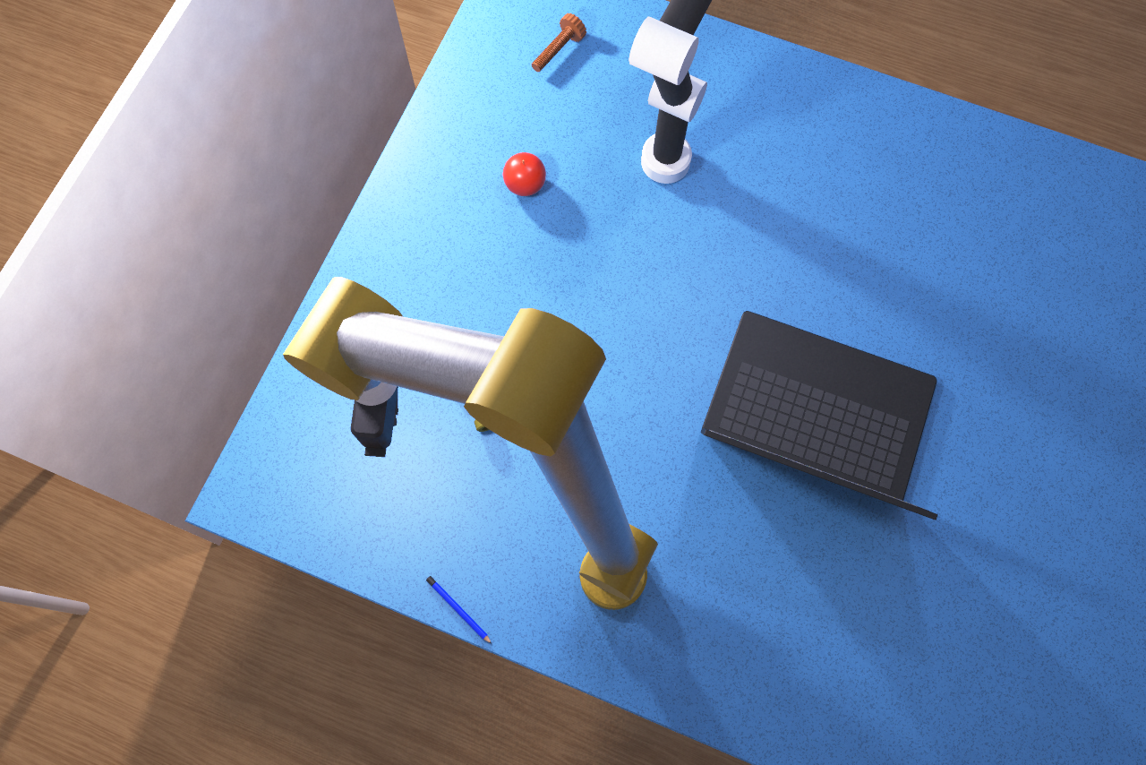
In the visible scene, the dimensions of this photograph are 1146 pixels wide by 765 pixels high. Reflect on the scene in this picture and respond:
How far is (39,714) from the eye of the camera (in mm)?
2125

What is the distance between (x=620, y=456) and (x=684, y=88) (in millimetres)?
533

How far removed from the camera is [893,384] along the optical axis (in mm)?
1473

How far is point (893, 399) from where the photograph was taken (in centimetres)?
146.6

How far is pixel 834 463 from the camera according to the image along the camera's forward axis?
1434 millimetres

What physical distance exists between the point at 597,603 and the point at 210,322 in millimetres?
948

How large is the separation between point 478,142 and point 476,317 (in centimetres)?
31.3

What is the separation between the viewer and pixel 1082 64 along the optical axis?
8.693ft

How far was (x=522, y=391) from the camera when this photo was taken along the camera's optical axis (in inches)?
25.49

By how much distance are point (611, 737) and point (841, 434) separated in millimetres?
1011

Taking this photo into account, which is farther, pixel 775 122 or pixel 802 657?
pixel 775 122

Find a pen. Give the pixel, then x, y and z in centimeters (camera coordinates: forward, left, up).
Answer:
(458, 609), at (137.2, 16.1, -32.1)

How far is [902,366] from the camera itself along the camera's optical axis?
148.2 centimetres

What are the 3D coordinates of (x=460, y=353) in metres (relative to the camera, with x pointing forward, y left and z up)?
(0.700, 0.081, 0.021)

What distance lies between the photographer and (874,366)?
1482mm

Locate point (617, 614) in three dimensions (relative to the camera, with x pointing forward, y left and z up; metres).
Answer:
(1.379, -0.063, -0.330)

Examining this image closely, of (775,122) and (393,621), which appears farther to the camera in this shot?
(393,621)

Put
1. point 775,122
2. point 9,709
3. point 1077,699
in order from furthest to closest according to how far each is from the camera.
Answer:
point 9,709 > point 775,122 > point 1077,699
